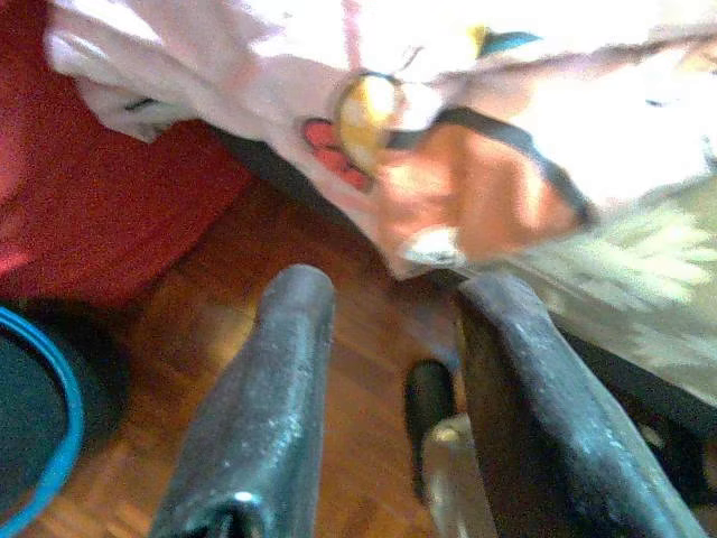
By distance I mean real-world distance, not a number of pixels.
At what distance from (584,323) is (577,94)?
0.15 meters

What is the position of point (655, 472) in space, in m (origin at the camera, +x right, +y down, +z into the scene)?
(0.037, 0.025, 0.055)

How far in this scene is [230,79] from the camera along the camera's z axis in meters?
0.26

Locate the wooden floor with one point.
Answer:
[214, 336]

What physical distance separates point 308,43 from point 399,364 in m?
0.50

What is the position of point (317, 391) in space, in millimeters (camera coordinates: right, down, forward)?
(-6, 18, 66)

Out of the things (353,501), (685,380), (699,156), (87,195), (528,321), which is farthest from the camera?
(353,501)

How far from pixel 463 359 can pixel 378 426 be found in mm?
584

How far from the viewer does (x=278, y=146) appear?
0.28 meters

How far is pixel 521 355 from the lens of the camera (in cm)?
6.7

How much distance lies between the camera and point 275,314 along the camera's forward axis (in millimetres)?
77

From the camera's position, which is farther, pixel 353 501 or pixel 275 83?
pixel 353 501

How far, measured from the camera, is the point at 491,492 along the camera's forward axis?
80 millimetres

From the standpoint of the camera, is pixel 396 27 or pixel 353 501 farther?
pixel 353 501

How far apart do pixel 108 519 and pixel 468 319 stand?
2.617 feet

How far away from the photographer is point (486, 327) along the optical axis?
0.08m

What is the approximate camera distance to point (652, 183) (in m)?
0.20

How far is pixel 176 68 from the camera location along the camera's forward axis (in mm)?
276
